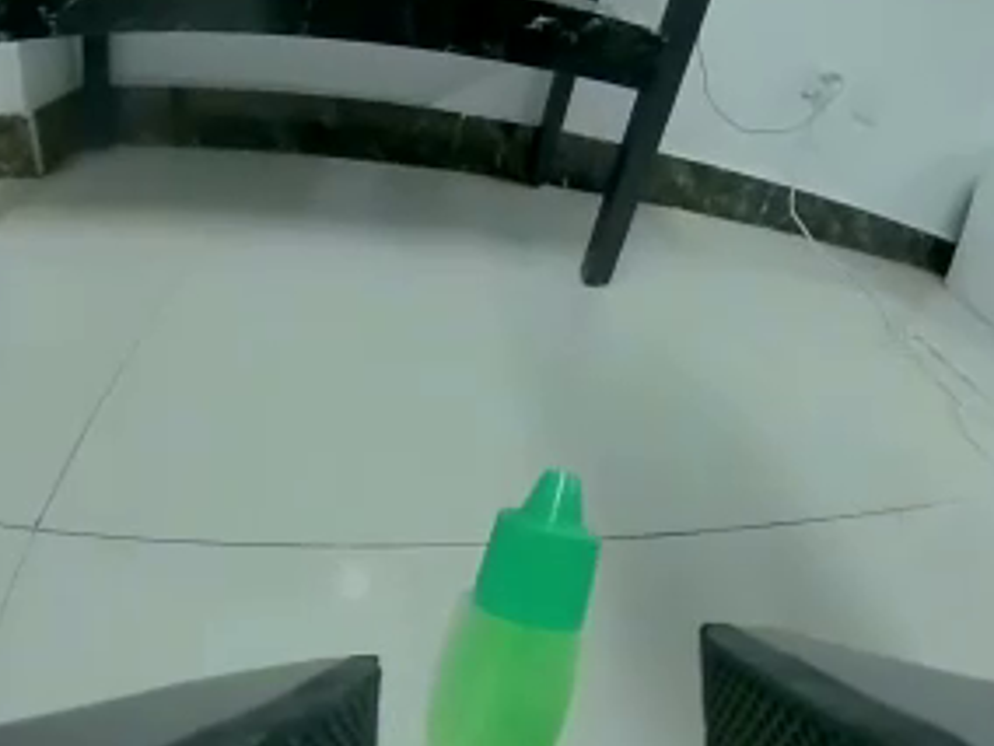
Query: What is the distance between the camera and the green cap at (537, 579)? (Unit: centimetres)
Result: 12.2 cm
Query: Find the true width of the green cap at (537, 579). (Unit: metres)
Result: 0.027 m
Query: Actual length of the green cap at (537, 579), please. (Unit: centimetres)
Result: 3.9 cm
